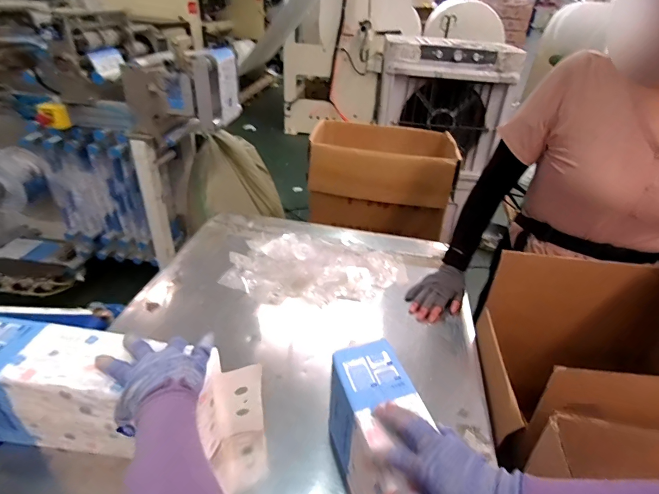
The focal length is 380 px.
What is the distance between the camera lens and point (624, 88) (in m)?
0.639

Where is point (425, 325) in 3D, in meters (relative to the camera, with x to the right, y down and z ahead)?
(0.204, 0.164, 0.798)

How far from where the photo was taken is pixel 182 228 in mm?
1829

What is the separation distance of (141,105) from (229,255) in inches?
28.02

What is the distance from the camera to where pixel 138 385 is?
17.67 inches

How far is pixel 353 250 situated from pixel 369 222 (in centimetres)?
47.4

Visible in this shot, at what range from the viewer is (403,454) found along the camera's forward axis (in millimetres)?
409

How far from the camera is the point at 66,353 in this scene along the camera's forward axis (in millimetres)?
522

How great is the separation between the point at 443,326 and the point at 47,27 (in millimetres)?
1353

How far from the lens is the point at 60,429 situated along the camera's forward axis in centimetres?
54.2

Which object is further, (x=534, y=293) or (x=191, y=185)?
(x=191, y=185)

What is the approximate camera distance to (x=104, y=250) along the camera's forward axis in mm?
1666

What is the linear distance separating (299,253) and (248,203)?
3.218ft

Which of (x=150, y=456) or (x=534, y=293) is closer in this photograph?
(x=150, y=456)

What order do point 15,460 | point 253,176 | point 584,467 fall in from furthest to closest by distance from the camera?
1. point 253,176
2. point 15,460
3. point 584,467

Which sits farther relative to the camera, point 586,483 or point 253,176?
point 253,176

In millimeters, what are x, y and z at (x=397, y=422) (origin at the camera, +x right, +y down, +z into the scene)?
(79, 200, 442)

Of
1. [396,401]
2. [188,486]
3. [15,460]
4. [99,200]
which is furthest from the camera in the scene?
[99,200]

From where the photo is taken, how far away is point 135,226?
5.288 ft

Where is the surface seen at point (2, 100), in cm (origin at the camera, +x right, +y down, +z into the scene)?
(-108.1, -49.0, 130.1)

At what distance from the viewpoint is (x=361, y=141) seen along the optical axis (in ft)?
5.209

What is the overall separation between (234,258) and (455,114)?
60.62 inches

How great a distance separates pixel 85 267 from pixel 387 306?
5.243 feet
